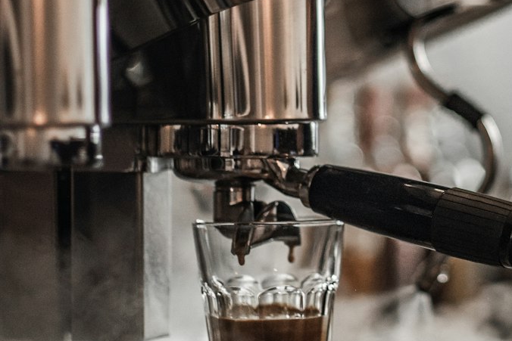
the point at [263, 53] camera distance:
1221 mm
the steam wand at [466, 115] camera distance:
1445 mm
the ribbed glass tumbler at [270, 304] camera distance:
1244 mm
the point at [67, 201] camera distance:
1269 mm
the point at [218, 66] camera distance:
1221 mm
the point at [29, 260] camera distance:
1251 mm
